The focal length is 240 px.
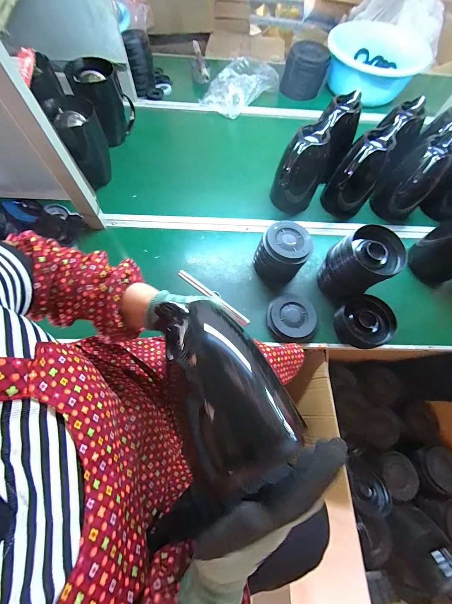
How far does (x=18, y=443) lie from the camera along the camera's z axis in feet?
0.640

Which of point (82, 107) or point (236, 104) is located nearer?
point (82, 107)

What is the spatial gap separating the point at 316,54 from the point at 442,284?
2.843ft

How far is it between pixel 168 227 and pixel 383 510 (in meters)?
0.959

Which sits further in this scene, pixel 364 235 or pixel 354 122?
pixel 354 122

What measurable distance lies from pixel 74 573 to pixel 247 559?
13.6cm

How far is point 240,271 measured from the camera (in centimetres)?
64.8

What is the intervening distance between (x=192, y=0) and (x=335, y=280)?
1.635 metres

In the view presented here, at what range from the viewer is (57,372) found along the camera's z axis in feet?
0.797

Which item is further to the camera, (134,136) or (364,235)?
(134,136)

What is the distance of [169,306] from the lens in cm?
29.0

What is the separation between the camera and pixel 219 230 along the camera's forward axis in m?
0.706

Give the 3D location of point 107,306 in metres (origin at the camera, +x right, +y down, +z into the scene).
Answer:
(-0.156, 0.006, 0.314)

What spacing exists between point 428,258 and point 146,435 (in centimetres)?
78.4

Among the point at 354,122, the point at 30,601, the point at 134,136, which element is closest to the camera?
the point at 30,601

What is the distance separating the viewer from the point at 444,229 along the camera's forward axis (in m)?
0.596

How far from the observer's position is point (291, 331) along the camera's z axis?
56.9 cm

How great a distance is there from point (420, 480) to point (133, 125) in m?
1.442

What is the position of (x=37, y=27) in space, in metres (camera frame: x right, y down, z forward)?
(-0.560, -0.813, 0.713)

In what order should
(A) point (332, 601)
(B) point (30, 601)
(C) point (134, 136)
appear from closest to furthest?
(B) point (30, 601), (A) point (332, 601), (C) point (134, 136)

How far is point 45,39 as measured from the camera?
0.746m

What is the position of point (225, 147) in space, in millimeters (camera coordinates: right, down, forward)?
(-1, -568, 885)

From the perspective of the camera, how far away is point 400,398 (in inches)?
29.82
